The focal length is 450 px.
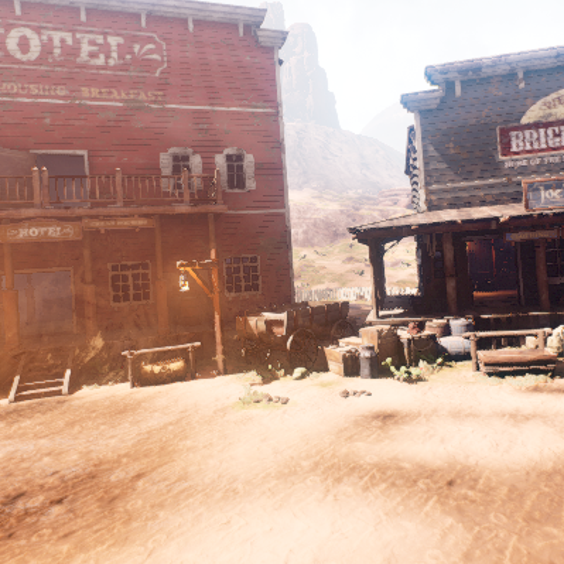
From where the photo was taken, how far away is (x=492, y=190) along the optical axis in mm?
14032

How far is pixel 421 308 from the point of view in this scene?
550 inches

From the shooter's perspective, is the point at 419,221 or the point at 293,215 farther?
the point at 293,215

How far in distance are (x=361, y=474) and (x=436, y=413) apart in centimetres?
264

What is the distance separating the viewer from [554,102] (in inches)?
529

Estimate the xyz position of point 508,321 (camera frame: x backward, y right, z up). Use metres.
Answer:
(-12.64, 6.49, -1.11)

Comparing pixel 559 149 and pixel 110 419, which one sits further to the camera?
pixel 559 149

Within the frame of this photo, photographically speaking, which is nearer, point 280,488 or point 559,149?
point 280,488

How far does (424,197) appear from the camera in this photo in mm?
14556

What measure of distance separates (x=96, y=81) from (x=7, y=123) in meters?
3.23

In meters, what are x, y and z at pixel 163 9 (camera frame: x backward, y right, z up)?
(-16.40, -4.33, 10.06)

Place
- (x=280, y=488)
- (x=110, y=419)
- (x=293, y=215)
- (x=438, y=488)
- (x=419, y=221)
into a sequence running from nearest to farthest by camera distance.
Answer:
(x=438, y=488), (x=280, y=488), (x=110, y=419), (x=419, y=221), (x=293, y=215)

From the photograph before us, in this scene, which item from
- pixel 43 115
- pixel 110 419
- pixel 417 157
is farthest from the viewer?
pixel 43 115

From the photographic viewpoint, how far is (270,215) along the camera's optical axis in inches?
700

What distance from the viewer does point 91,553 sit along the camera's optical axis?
4.88m

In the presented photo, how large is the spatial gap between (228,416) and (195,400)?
1.50m

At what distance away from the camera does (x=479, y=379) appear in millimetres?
9775

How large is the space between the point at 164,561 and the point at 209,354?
985 cm

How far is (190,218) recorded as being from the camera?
662 inches

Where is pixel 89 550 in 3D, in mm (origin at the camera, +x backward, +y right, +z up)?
(-4950, -1964, -2754)

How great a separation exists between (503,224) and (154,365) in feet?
32.8

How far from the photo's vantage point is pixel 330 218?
57.6 m

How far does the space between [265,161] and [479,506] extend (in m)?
14.9
